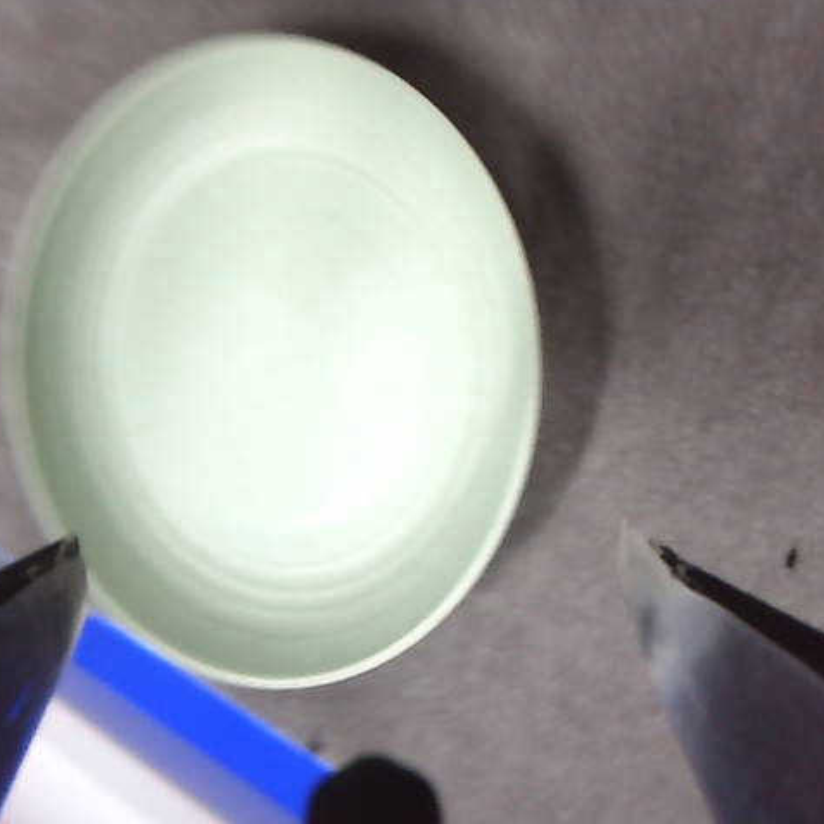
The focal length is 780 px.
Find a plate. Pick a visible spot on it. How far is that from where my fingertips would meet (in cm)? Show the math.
Where the fingertips would meet: at (360, 557), depth ≈ 13.4 cm
Plate: at (280, 349), depth ≈ 26.5 cm
Forward = object depth − fingertip depth = 26.5 − 13.4 = 13.1 cm
Right of the fingertips ≈ -2.7 cm
Down from the fingertips ≈ -4.5 cm
Distance = √(forward² + right² + down²) = √(13.1² + (-2.7)² + (-4.5)²) = 14.1 cm
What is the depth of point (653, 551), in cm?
12.6
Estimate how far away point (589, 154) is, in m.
0.215
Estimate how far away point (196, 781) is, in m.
0.306
